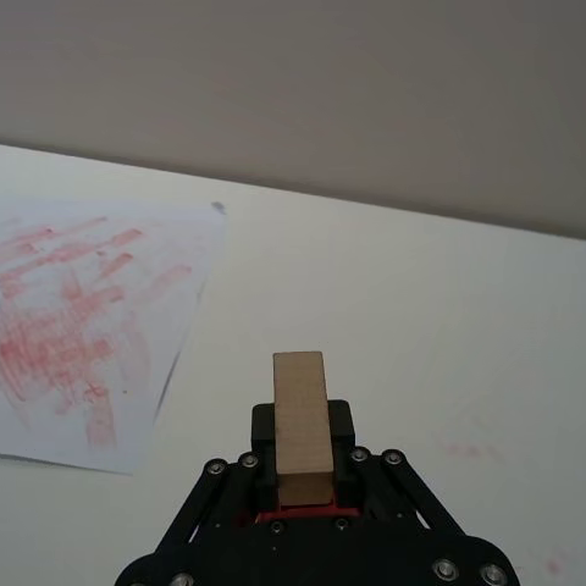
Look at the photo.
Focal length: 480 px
Can u tell how long the small light-tan wooden block stamp at (304, 451) is
Answer in inches.
2 inches.
Of the two, the small light-tan wooden block stamp at (304, 451) and the paper at (47, 311), which is closest to the camera?
The small light-tan wooden block stamp.
